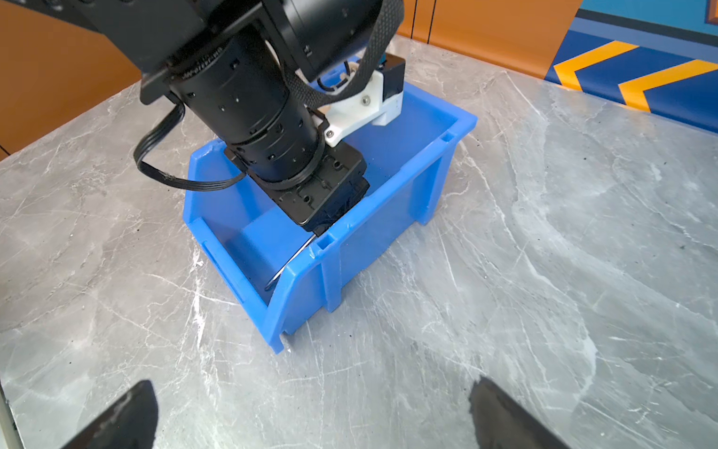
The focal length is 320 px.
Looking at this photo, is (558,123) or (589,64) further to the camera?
(589,64)

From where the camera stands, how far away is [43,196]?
376 mm

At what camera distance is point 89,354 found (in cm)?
26.9

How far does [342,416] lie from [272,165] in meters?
0.192

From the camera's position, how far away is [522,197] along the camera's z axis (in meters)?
0.383

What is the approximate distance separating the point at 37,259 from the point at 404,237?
426 mm

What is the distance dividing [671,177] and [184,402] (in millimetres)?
542

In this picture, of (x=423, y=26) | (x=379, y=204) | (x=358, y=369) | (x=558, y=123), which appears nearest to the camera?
(x=379, y=204)

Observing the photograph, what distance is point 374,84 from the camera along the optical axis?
0.249 meters

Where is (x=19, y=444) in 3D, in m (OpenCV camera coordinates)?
(-0.285, 0.174, 0.232)

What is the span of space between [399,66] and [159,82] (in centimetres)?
18.2

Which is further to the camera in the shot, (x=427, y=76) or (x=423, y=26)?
(x=423, y=26)

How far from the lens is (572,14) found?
18.48 inches

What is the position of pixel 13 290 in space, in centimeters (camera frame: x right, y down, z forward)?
(-38.3, 6.9, 30.1)

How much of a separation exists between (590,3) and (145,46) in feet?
1.796

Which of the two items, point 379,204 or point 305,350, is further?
point 305,350

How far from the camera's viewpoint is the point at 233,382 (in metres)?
0.265

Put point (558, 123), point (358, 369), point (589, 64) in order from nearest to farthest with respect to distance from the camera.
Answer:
point (358, 369) < point (558, 123) < point (589, 64)

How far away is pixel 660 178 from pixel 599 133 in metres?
0.078

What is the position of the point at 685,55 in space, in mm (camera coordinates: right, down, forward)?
(389, -192, 439)

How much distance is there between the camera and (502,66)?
56.0cm

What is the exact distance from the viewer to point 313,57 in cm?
15.8

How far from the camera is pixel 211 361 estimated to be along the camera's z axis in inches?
10.75
